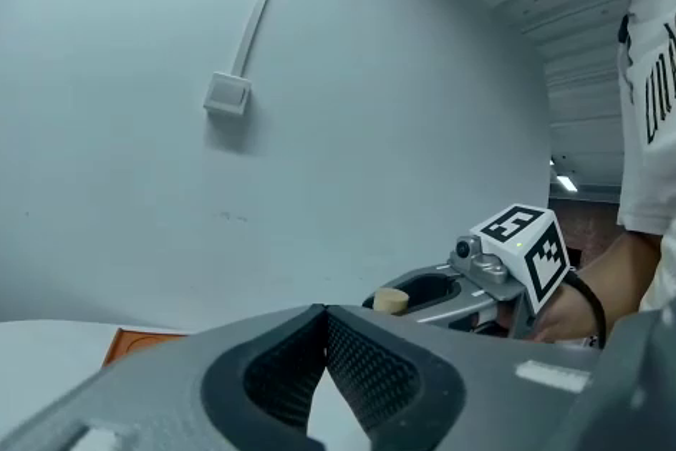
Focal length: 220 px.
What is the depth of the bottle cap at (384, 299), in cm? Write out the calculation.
True size ≈ 2.9 cm
Endpoints: (373, 297), (407, 305)
Apparent size = √((407 - 373)² + (305 - 297)²) = 35 px
Distance from the camera = focal length × true size / apparent size = 220 × 2.9 / 35 = 18.2 cm
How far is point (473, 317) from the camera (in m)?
0.138
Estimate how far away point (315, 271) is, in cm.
57.4
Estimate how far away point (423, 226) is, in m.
0.692
